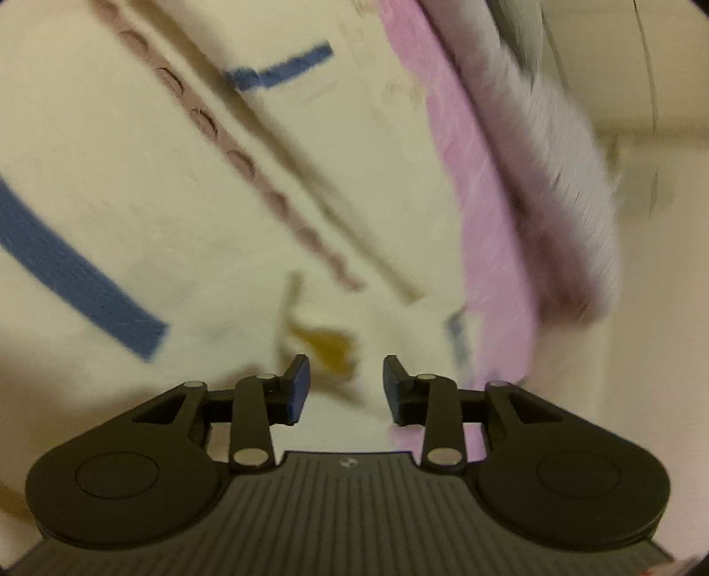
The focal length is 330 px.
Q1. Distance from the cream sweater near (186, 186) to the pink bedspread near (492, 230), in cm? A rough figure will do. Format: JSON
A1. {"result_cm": 57}

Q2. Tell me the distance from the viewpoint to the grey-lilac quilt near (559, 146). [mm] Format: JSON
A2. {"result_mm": 653}

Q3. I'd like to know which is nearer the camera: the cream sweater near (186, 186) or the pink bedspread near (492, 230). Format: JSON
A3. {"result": "cream sweater"}

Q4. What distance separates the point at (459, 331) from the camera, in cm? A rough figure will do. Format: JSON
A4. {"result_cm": 44}

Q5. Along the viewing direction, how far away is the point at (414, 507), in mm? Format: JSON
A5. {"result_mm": 48}

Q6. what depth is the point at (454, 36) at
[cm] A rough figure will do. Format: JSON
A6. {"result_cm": 44}

